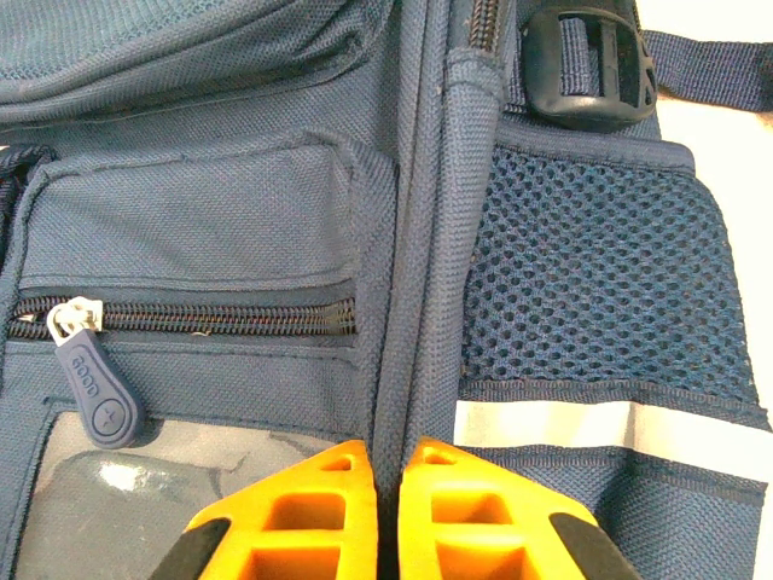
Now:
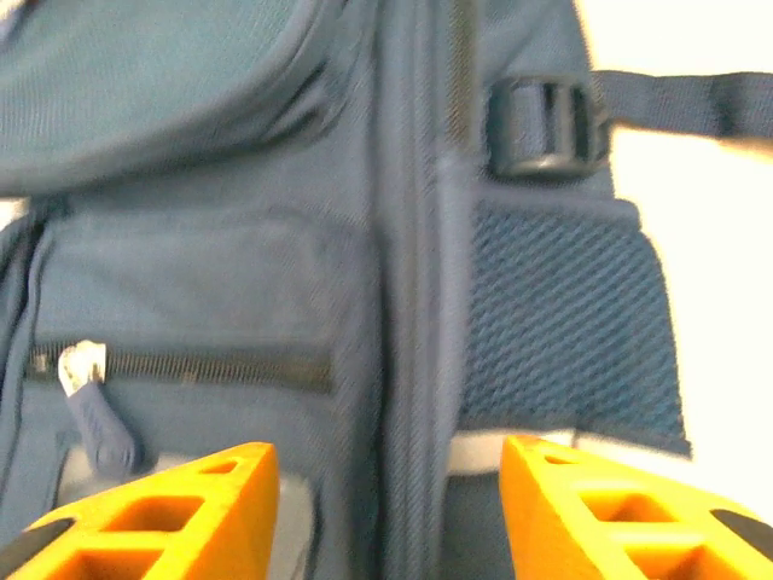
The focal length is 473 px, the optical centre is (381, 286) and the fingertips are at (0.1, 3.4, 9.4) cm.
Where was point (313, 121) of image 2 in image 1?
[350, 43]
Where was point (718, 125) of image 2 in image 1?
[762, 96]
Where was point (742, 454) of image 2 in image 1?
out of view
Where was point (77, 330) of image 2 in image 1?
[70, 279]
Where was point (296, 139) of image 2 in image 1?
[330, 65]
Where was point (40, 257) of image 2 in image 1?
[27, 199]
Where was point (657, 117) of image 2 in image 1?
[699, 86]
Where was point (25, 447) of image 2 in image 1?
[8, 413]
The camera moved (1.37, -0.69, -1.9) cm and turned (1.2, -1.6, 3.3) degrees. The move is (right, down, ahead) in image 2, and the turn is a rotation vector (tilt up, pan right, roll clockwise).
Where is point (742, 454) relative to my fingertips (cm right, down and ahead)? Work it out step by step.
Same point in image 1: out of view, so can't triangulate
Depth ~ 14.3 cm
Right of the camera ~ 11.1 cm
Down from the camera ~ 5.2 cm
From the fingertips = (right, down, depth) - fingertips = (11.1, 5.2, 14.3) - (0.1, 3.4, 9.4) = (11.0, 1.8, 4.9) cm
Would the fingertips close on that exact spot? no
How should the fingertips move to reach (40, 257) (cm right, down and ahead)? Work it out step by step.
Same point in image 1: (27, 199)
Lens distortion: small
With the camera's turn undone = (27, 199) rotated by (-1.2, 1.6, -3.3) degrees = (44, 230)
Shift in y = 230 - 257 = -27 px
Pixels from centre = 230 - 286 = -56 px
Depth = (focal length * move down - pixels from centre * move ahead) / shift = (473 * (-0.69) - (-56) * (-1.9)) / (-27) = (-326.37 - 106.4) / (-27) = -432.77 / (-27) = 16.0 cm
Right of the camera ~ -11.7 cm
Down from the camera ~ -1.0 cm
From the fingertips = (right, down, depth) - fingertips = (-11.7, -1.0, 16.0) - (0.1, 3.4, 9.4) = (-11.8, -4.4, 6.6) cm
Would the fingertips close on that exact spot? no
